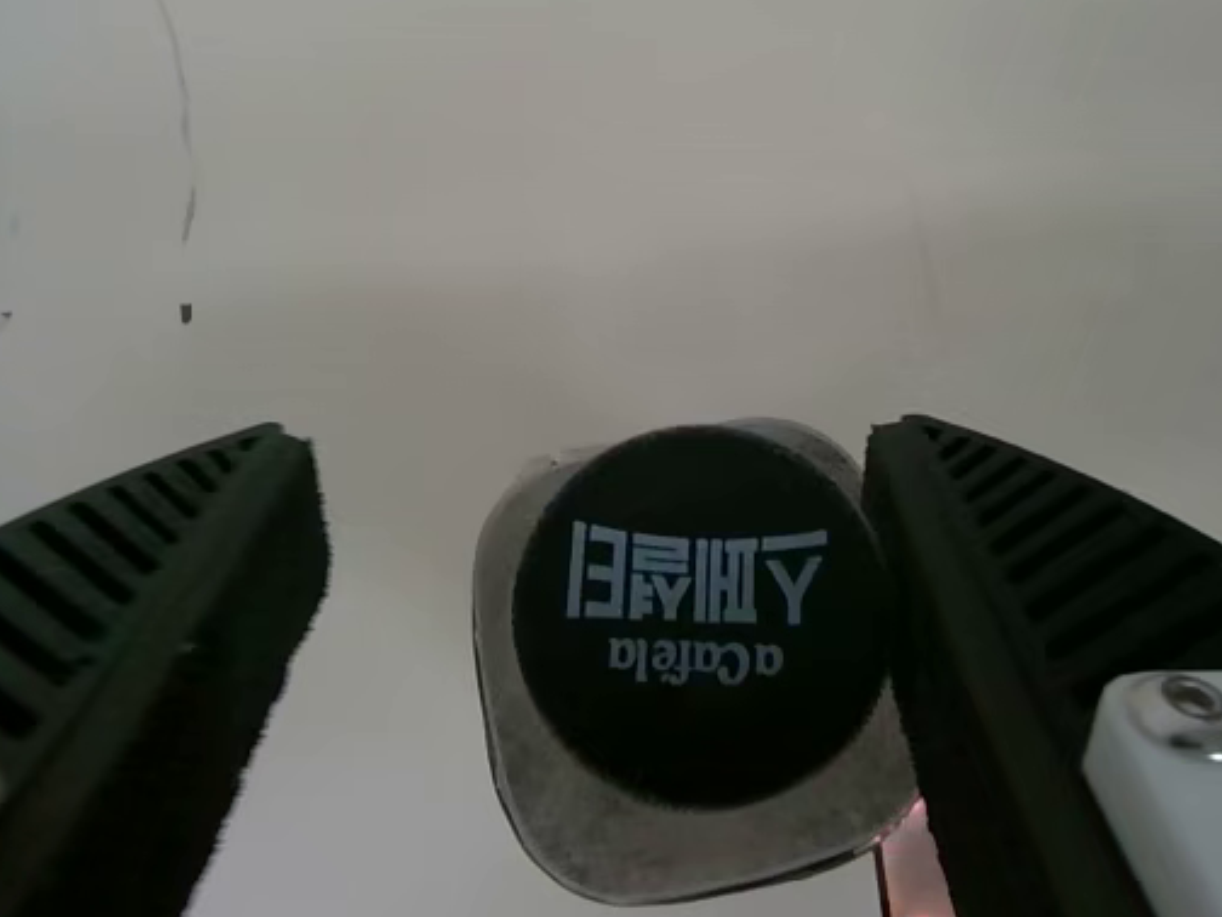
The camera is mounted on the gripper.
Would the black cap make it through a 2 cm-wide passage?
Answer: no
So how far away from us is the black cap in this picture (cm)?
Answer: 9.4
